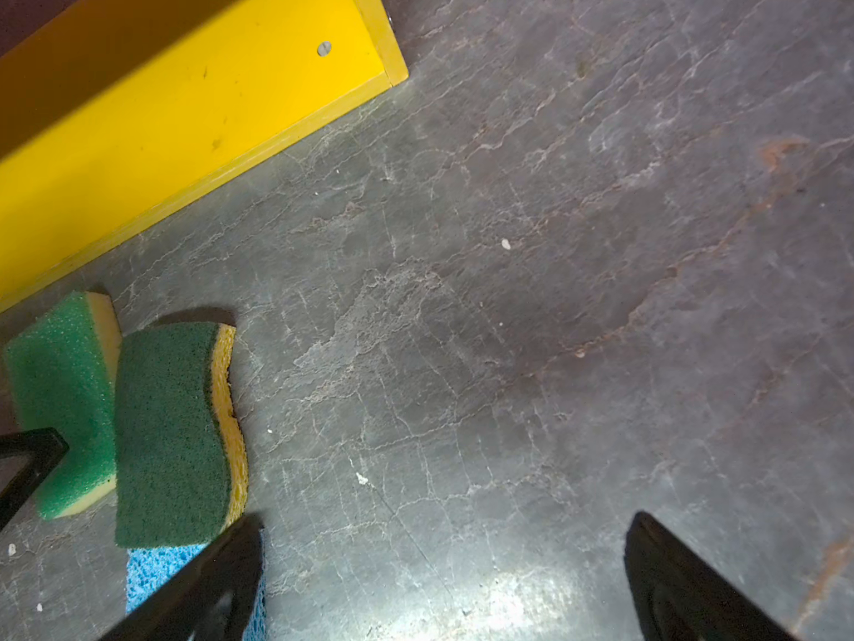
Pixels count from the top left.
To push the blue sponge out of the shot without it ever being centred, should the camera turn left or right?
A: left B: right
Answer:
B
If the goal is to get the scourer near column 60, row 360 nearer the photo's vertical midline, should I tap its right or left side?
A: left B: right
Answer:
A
